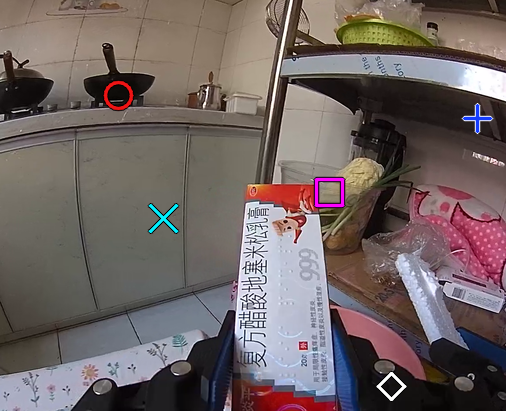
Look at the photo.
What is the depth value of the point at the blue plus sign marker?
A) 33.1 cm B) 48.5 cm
B) 48.5 cm
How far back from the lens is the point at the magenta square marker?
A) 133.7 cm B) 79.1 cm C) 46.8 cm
C) 46.8 cm
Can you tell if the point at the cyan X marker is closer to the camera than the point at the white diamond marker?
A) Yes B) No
B) No
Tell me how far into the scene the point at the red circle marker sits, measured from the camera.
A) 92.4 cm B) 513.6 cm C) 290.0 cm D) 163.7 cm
A) 92.4 cm
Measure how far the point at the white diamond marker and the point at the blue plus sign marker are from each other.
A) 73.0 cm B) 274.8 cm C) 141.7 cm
A) 73.0 cm
